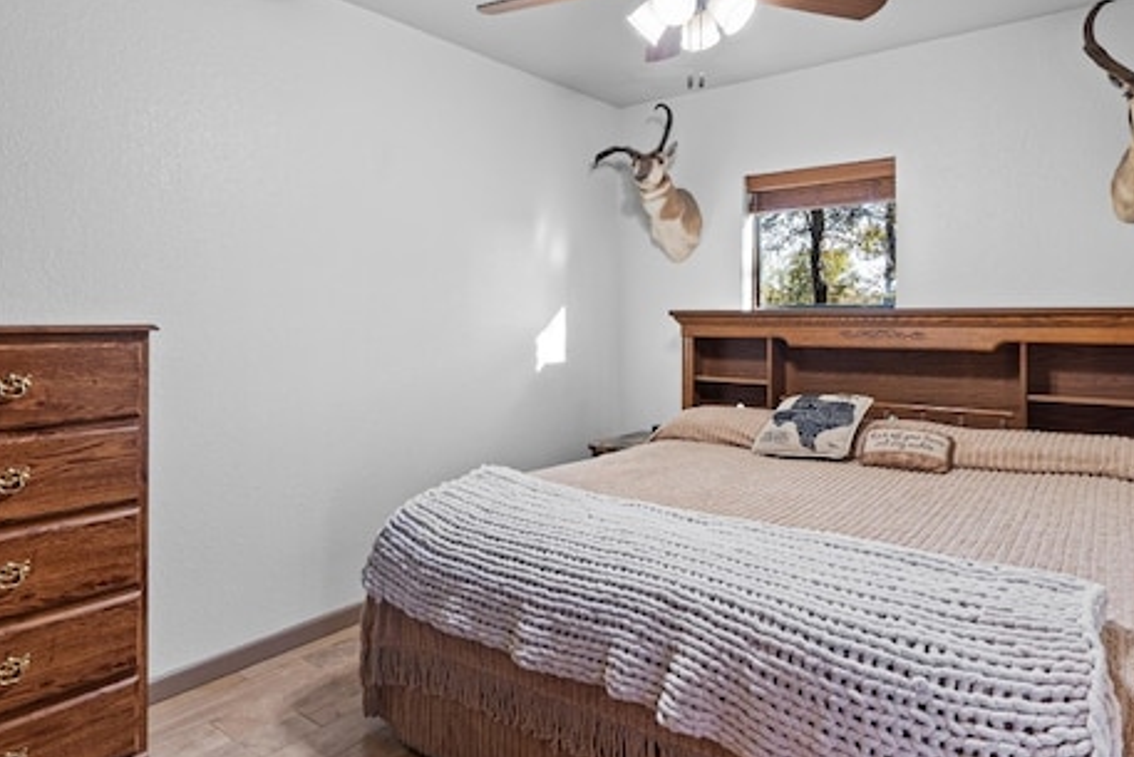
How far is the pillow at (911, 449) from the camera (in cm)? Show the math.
Edges: (858, 441), (953, 453)
Physical span ≈ 37.7 cm
Span in pixels = √((953 − 858)² + (453 − 441)²) = 96 px
Focal length ≈ 760 px
Depth = focal length × physical span / span in pixels = 760 × 37.7 / 96 = 298.5 cm
